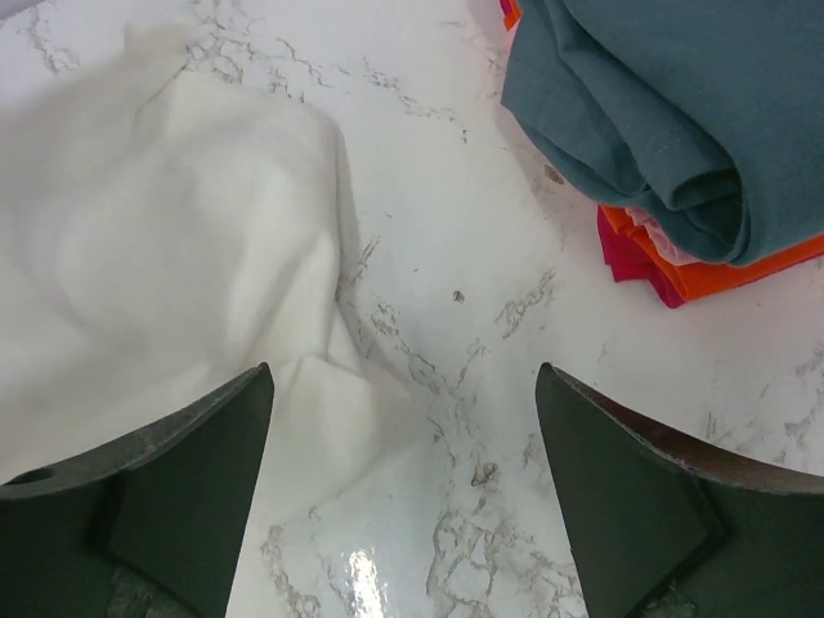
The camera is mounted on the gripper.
[request] What is the lateral distance, with direction, from the gripper tips to the white shirt located at (156, 233) in cm?
[reply] 15.3 centimetres to the left
[request] How far ahead of your fingertips is the white shirt located at (156, 233), counting only the way the gripper faces in cm?
[reply] ~15.6 centimetres
